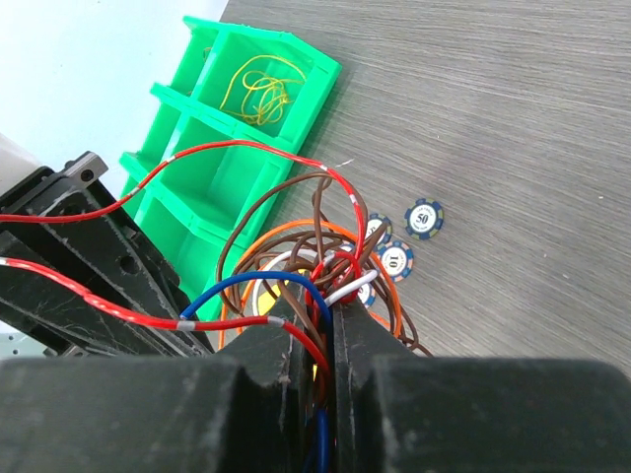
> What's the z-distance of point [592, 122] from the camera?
324 mm
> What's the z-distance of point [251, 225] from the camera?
512 mm
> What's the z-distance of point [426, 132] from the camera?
422 mm
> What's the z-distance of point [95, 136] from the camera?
786 mm
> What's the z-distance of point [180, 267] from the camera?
651 mm
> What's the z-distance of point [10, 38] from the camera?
656 mm
